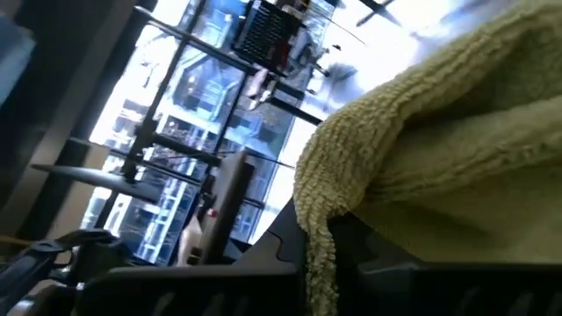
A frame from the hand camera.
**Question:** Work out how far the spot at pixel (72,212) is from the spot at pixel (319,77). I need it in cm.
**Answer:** The vector from the spot at pixel (72,212) to the spot at pixel (319,77) has a length of 293.0 cm.

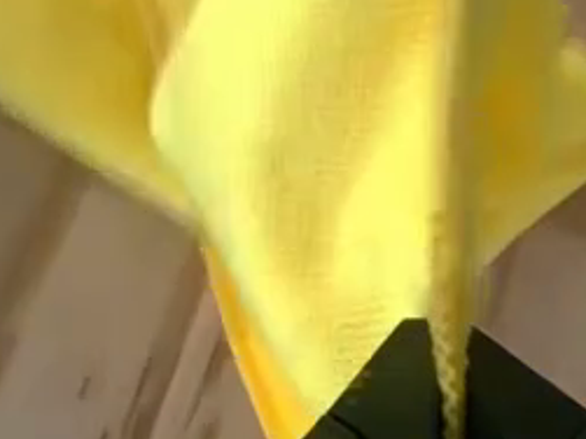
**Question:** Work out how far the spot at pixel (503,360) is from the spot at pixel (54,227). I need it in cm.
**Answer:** The vector from the spot at pixel (503,360) to the spot at pixel (54,227) has a length of 17.8 cm.

